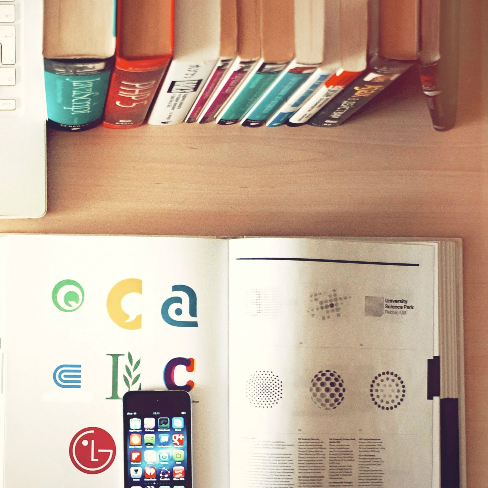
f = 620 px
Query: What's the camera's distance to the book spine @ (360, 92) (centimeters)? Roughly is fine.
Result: About 47 centimetres.
